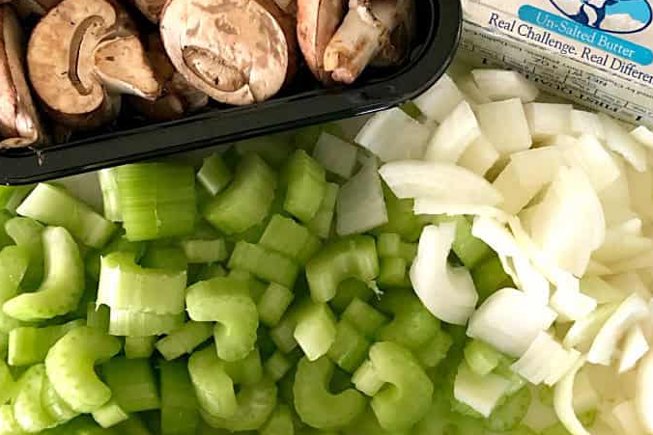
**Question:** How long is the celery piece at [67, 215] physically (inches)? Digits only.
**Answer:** 1.1

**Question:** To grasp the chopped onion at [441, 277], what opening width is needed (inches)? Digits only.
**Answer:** 0.7

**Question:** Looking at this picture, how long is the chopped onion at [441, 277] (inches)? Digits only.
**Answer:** 1.2

